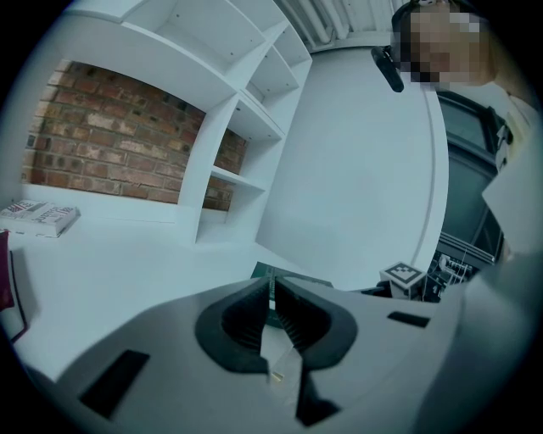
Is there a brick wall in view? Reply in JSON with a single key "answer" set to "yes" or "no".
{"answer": "yes"}

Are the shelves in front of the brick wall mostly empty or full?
Mostly empty

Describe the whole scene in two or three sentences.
A wide-angle view looks past a gripper with black fingers toward a white surface and a white shelving unit set against a red brick wall. A large plain white panel stands in the middle, and a person with a blurred-out face is at the upper right. A white book-like item lies on the surface at the left, and a cube with a black-and-white pattern is at the right.

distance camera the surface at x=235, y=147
From the lens, the surface at x=235, y=147 is about 64.9 cm away.

